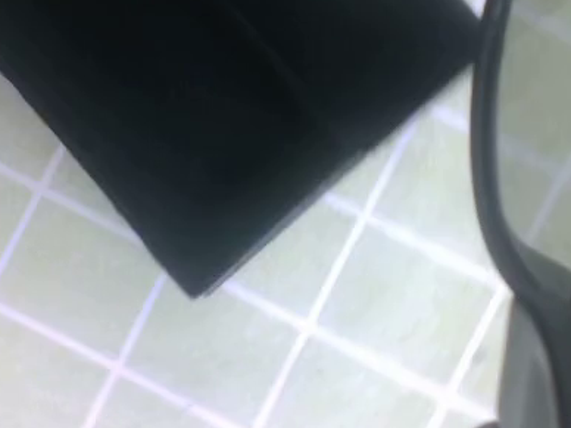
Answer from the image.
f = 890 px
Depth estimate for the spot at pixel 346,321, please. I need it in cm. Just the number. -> 28.9
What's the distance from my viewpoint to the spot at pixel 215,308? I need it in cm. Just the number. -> 29.0
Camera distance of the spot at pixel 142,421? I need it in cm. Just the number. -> 29.1
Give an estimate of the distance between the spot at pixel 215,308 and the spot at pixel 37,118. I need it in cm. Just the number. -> 8.6
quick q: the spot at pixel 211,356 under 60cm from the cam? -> yes
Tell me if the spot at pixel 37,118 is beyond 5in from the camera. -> yes
